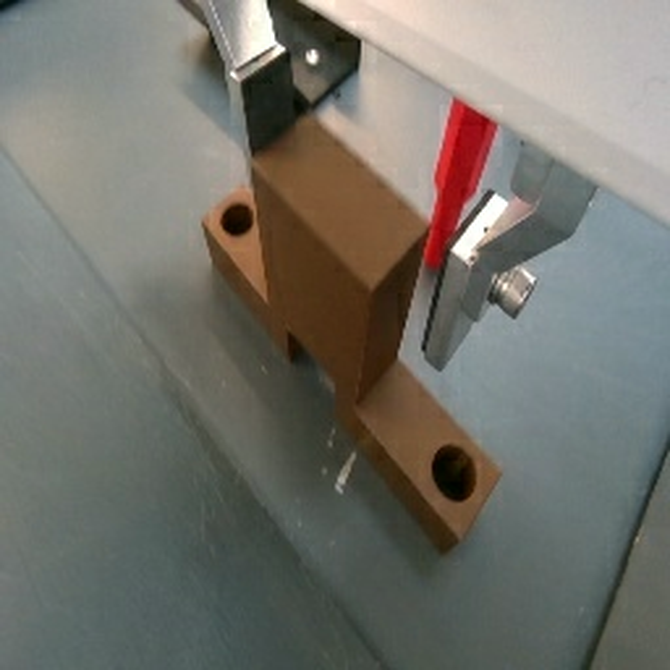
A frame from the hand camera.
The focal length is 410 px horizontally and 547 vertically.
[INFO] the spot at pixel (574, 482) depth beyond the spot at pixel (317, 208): 6.6 cm
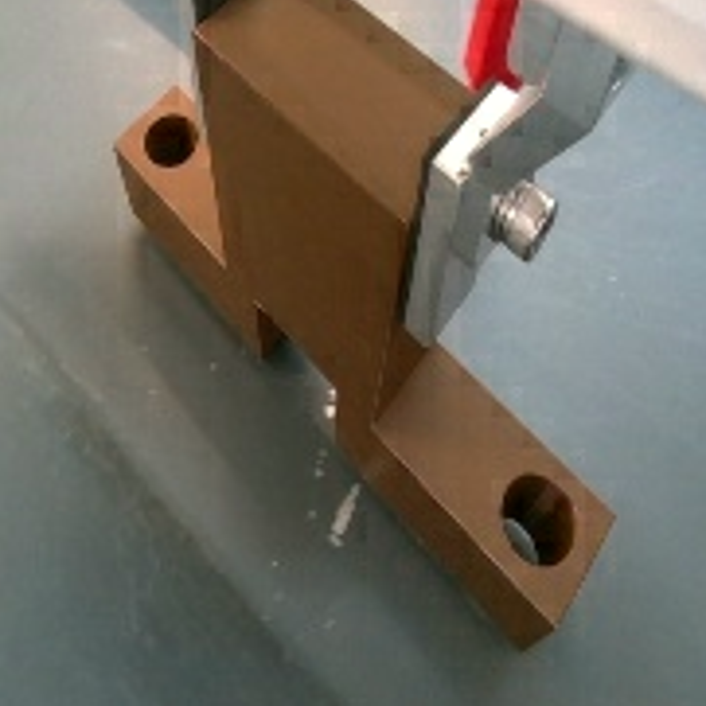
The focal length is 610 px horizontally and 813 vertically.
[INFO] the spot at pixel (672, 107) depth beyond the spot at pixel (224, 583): 9.1 cm
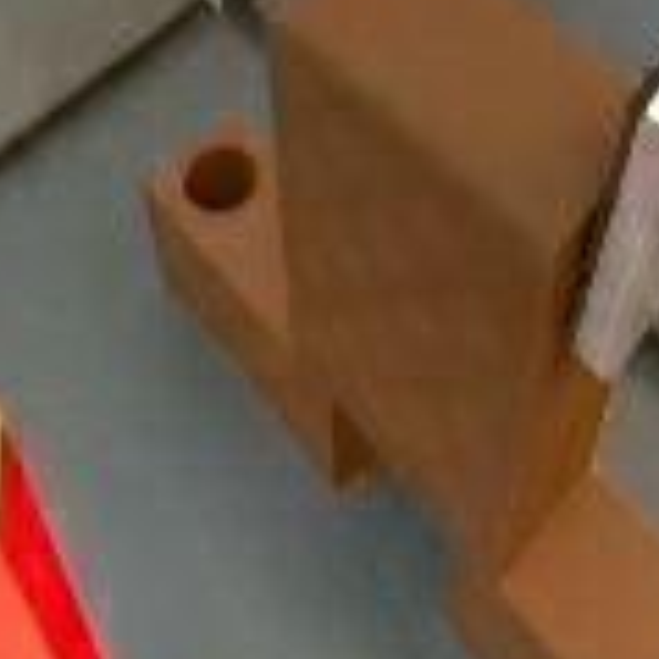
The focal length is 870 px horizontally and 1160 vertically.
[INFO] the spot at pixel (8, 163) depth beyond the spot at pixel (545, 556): 10.4 cm
